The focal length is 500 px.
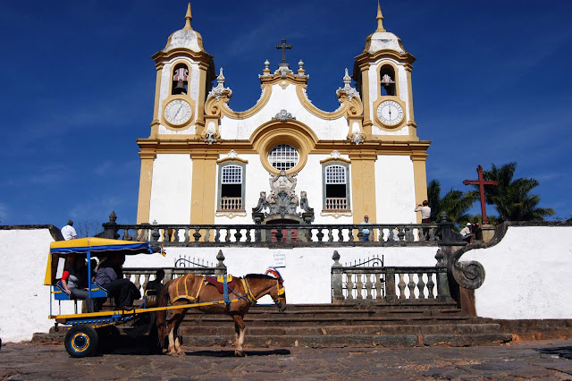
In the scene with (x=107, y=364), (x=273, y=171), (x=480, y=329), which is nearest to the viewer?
(x=107, y=364)

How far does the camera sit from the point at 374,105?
75.4ft

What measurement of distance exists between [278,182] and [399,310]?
11.2m

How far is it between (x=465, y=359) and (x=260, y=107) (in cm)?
1678

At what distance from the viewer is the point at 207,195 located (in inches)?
836

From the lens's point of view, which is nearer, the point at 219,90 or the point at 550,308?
the point at 550,308

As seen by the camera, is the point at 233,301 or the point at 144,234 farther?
the point at 144,234

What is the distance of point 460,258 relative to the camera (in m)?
11.7

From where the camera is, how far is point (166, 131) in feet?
74.0

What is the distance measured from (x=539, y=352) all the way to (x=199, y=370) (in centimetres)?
553

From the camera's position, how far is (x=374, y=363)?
7.42 meters

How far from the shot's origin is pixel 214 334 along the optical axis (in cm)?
970

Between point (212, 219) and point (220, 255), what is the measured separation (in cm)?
826

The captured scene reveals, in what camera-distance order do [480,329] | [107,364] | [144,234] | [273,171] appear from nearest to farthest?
[107,364] < [480,329] < [144,234] < [273,171]

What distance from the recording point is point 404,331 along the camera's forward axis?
9.81 m

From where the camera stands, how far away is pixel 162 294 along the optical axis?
8320mm

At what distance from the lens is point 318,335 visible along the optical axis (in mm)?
9445

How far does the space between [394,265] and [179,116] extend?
1228 cm

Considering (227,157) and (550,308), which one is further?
(227,157)

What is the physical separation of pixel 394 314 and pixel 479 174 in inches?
360

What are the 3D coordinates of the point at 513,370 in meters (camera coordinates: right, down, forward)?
(2.94, 2.33, 6.53)

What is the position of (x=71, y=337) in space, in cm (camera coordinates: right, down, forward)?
(-328, 225, 773)

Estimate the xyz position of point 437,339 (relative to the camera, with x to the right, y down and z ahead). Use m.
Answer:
(2.83, 2.78, 9.44)
